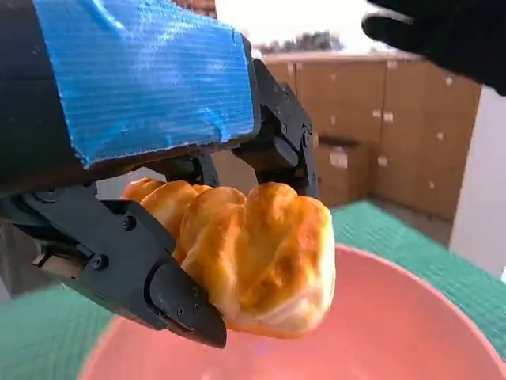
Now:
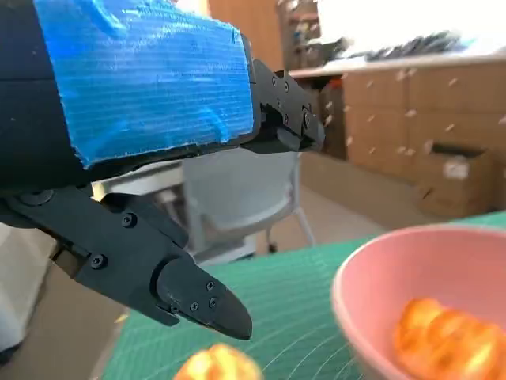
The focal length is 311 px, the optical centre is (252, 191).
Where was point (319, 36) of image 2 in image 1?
hidden
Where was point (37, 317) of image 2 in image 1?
out of view
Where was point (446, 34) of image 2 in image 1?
[327, 33]
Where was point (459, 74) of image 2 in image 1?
[338, 69]
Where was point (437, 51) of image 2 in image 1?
[321, 48]
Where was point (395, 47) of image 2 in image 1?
[285, 42]
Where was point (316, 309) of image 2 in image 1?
hidden
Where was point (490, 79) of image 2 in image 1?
[363, 76]
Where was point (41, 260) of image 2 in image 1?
out of view
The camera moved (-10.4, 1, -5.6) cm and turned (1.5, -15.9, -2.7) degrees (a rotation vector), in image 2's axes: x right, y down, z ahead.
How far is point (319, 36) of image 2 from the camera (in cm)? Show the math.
Same point in image 1: hidden, so can't triangulate
Depth by eye ≈ 285.5 cm
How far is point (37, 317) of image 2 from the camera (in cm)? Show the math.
Same point in image 1: out of view, so can't triangulate
Depth by eye ≈ 156.0 cm
